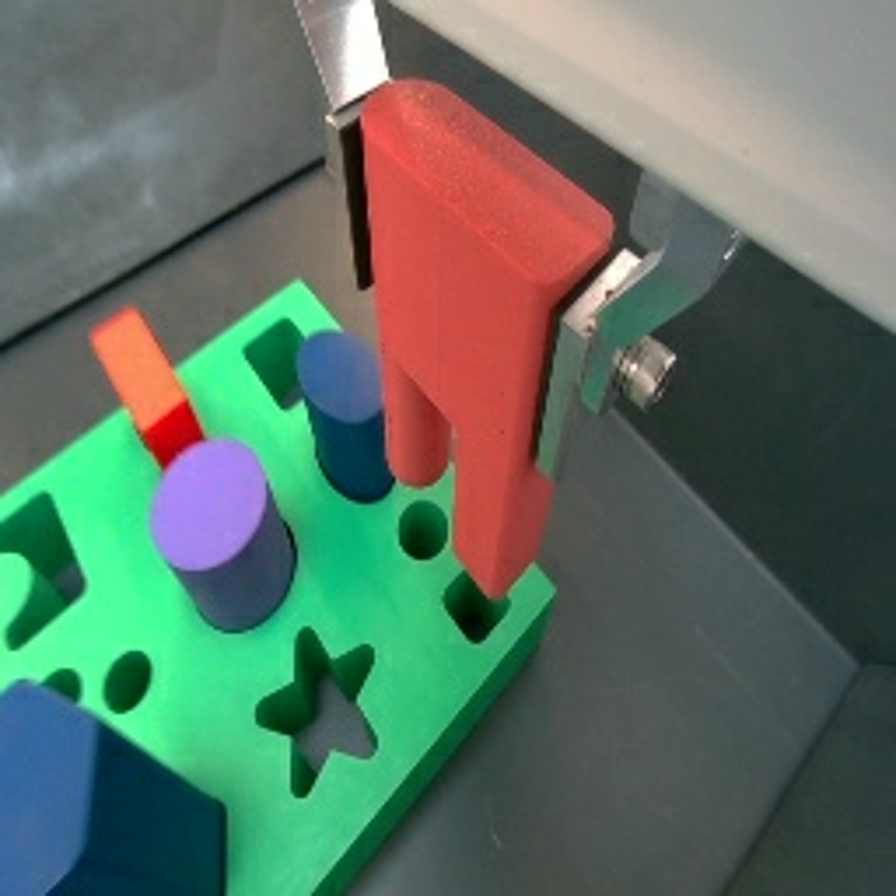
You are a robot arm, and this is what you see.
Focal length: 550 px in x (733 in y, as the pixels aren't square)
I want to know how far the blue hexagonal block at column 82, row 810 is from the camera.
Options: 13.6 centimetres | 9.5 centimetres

13.6 centimetres

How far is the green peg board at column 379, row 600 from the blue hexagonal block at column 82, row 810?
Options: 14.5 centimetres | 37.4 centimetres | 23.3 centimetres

14.5 centimetres

